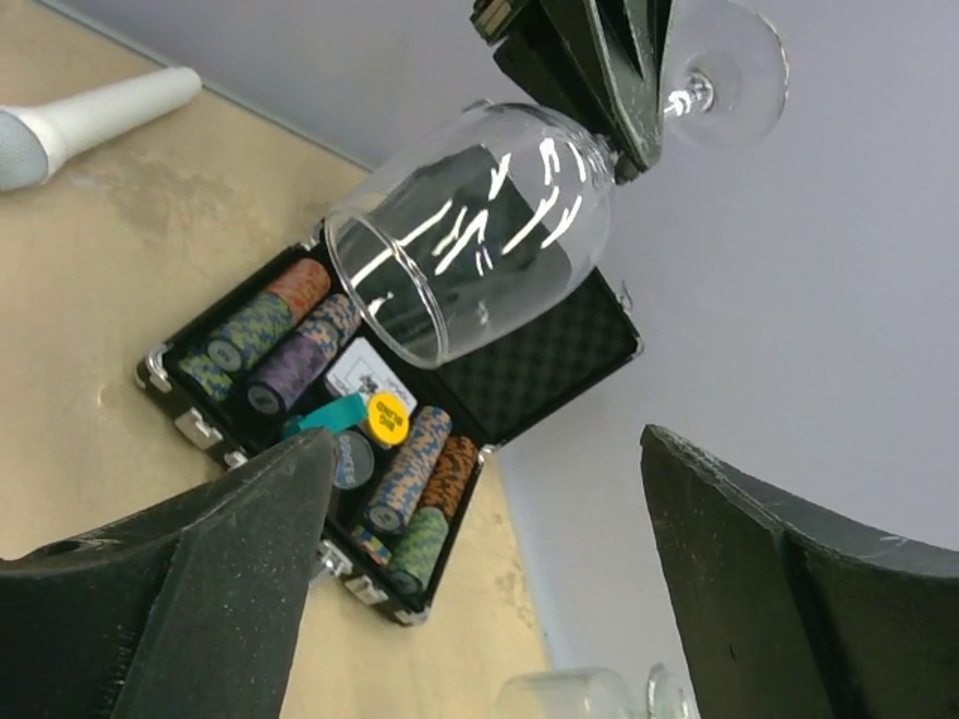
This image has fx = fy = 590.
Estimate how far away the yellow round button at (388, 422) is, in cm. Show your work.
Actual size ≈ 4.9 cm
Opposite edges: (388, 393), (388, 444)
Size in the image = 444 - 393 = 51 px
Distance from the camera = focal length * actual size / size in the image = 590 * 4.9 / 51 = 56.7 cm
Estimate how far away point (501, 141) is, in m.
0.191
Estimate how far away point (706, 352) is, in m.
0.641
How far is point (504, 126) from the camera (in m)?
0.194
